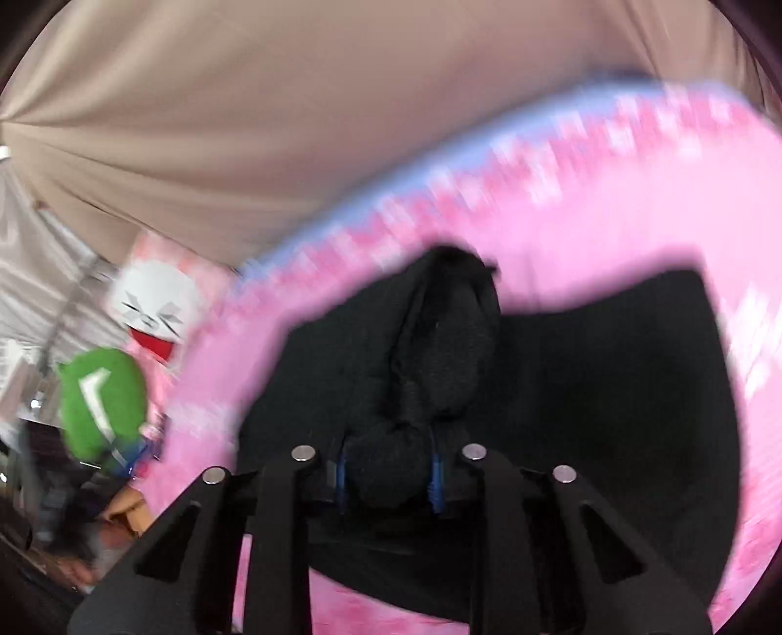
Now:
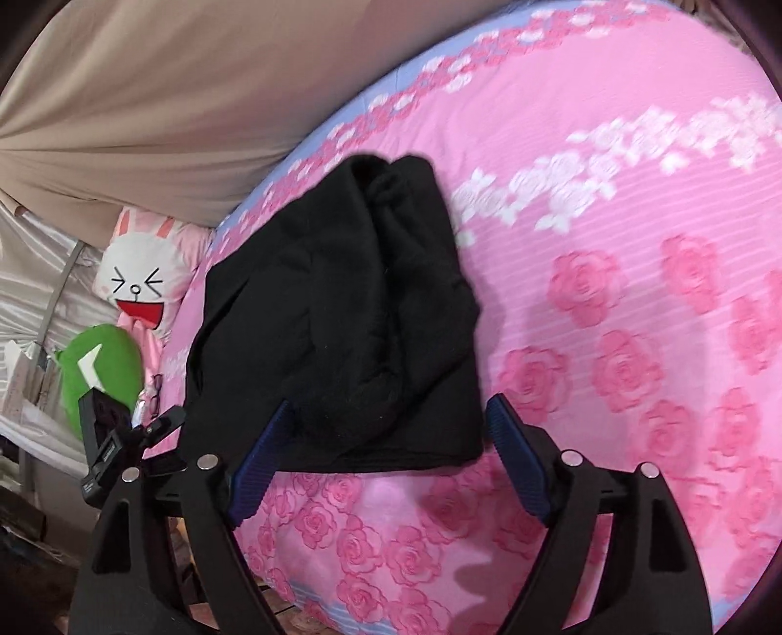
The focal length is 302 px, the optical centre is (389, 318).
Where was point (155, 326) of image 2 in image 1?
[165, 362]
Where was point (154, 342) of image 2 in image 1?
[161, 377]
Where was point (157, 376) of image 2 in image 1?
[163, 417]
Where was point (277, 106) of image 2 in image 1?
[322, 161]
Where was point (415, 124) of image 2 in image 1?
[492, 236]
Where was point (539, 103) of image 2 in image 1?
[643, 257]
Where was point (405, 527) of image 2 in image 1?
out of view
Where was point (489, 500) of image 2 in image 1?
out of view
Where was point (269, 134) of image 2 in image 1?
[308, 188]
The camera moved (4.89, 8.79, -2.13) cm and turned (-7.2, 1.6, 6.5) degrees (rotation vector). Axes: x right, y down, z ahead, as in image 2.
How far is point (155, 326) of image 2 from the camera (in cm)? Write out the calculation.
Match in image 1: (165, 362)
Lens distortion: too large to triangulate
Estimated depth: about 68.6 cm
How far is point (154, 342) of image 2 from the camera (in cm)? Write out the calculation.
Match in image 1: (161, 377)
Lens distortion: too large to triangulate
Estimated depth: about 69.0 cm
